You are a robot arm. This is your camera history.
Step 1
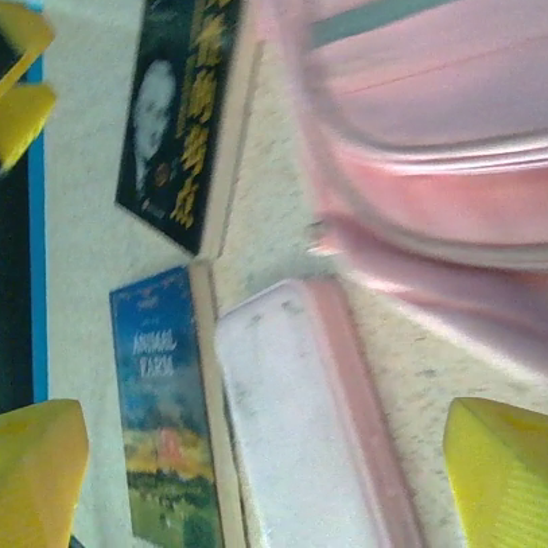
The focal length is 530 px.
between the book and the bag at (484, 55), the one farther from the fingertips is the book.
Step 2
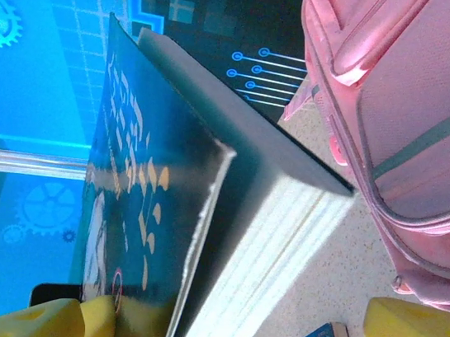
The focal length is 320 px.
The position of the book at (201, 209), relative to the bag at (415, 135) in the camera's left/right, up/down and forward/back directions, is 12.1 cm left, 3.9 cm down and 13.5 cm back.
